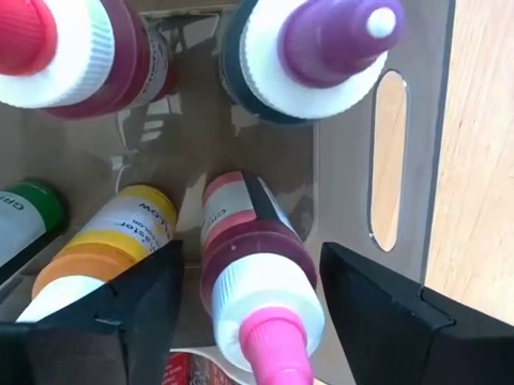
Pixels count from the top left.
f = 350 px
1. What distance is the pink cap near (x=272, y=329) from the robot's fingertips (cm)? Just the number.
4.1
2. What horizontal-and-vertical displacement aligns the gripper with the red-capped bottle near (x=70, y=58) (cm)?
3.8 left; 5.8 up
3. Depth reading at the red-capped bottle near (x=70, y=58) (cm)? Just the number.
6.4
